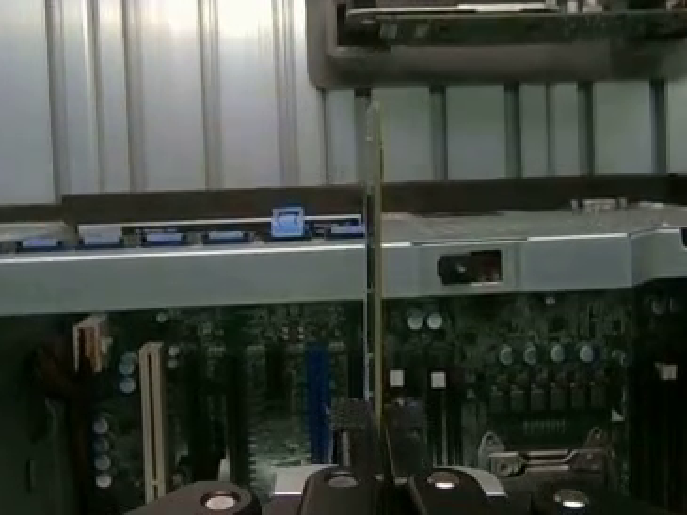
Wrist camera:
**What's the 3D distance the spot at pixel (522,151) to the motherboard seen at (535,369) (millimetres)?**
114 mm.

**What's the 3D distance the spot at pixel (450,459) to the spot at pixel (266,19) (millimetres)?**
246 mm.

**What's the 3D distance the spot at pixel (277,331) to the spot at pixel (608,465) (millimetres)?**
183 mm.

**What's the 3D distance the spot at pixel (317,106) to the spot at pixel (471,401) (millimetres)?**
172 mm.

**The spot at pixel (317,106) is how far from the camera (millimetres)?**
384 mm.

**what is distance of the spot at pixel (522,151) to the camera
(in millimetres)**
391 mm.

